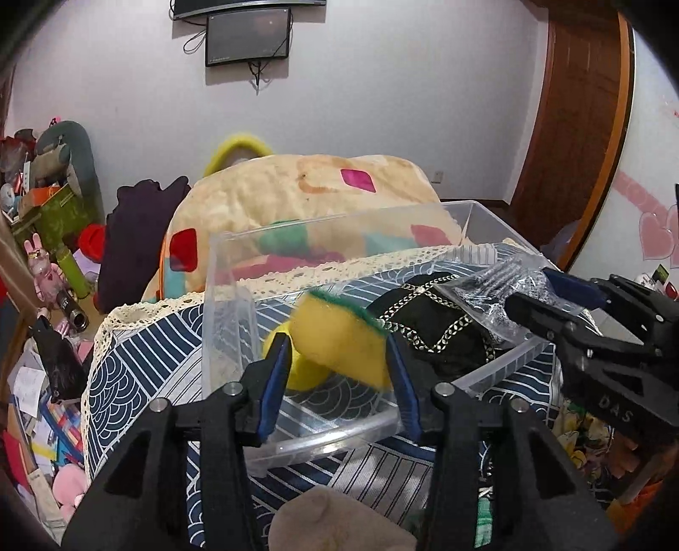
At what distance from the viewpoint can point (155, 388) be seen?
0.515 ft

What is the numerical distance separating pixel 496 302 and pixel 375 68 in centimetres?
143.9

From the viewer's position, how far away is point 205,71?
83.5 cm

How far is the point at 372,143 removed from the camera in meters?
1.38

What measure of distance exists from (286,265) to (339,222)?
57 millimetres

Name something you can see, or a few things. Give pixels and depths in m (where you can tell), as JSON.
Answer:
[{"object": "yellow sponge", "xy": [340, 339], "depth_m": 0.128}, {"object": "clear bin", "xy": [229, 322]}]

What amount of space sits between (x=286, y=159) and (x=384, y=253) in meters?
0.52

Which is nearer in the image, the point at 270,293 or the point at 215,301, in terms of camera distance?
the point at 215,301

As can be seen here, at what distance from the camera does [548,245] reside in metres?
1.38

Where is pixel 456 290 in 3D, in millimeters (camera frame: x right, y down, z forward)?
(81, 12, 169)

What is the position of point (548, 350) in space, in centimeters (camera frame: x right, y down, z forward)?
(19.2, 7.1, 17.6)

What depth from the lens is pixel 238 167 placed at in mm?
600

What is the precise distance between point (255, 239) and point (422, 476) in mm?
205

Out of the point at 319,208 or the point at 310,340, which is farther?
the point at 319,208

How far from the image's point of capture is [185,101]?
35.61 inches

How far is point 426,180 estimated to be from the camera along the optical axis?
73.7 cm

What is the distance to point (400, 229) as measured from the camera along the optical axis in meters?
0.24

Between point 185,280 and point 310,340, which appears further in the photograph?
point 185,280
